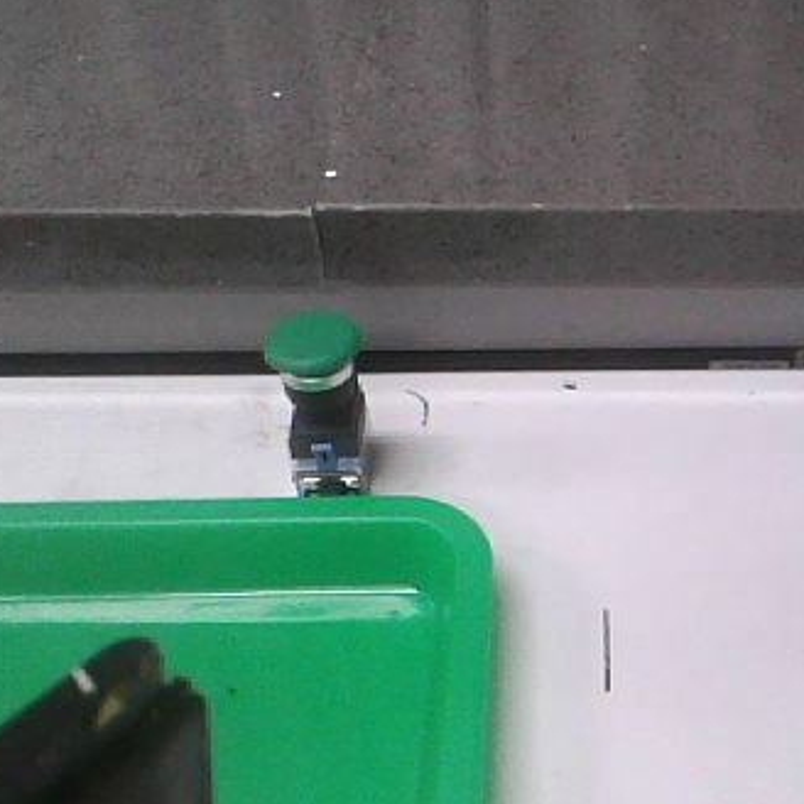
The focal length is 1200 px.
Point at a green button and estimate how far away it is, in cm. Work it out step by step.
Pixel: (312, 341)
Endpoints: (265, 344), (359, 344)
Span in pixels = 359 - 265 = 94 px
Physical span ≈ 3.7 cm
Distance = focal length × physical span / span in pixels = 1200 × 3.7 / 94 = 47.2 cm
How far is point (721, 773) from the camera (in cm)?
41.3
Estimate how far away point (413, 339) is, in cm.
58.3
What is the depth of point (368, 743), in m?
0.420
